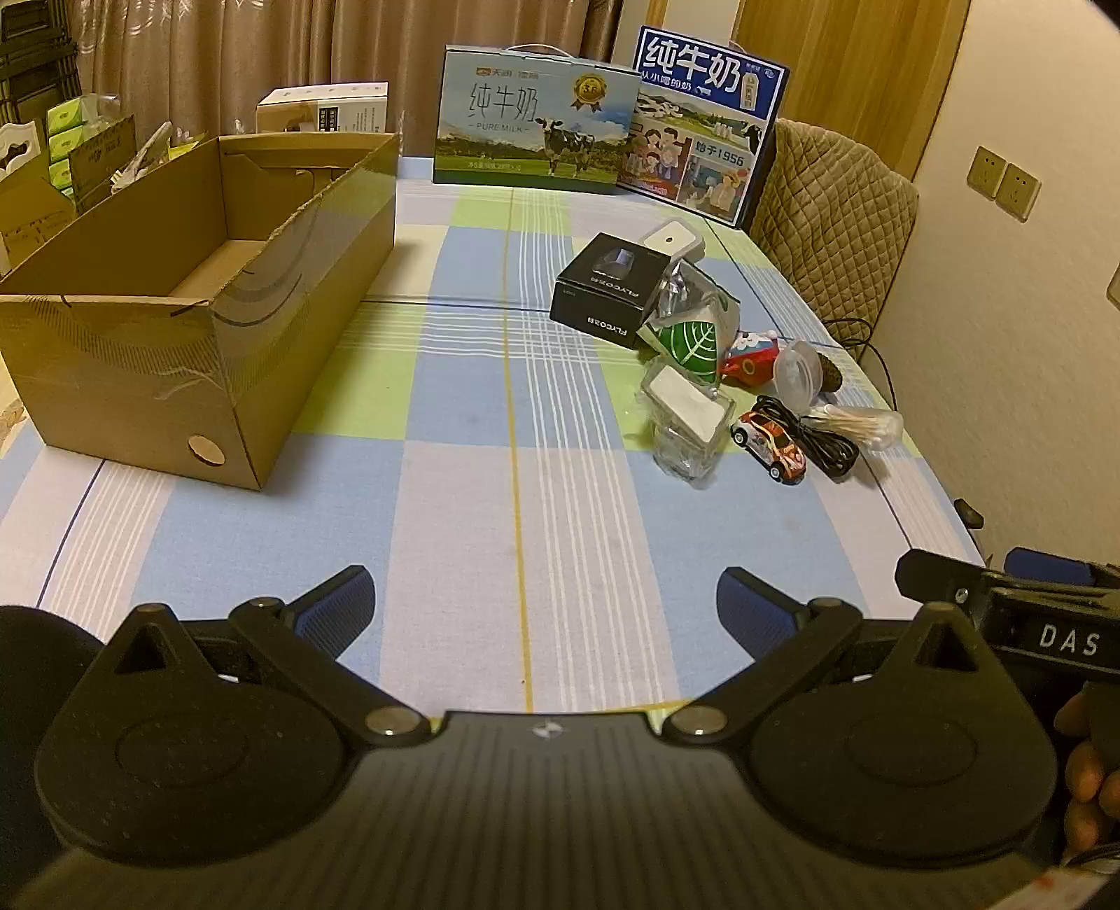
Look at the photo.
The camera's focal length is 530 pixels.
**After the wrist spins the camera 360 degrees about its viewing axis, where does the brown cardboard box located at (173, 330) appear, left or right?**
left

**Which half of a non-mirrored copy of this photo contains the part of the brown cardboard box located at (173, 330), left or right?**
left

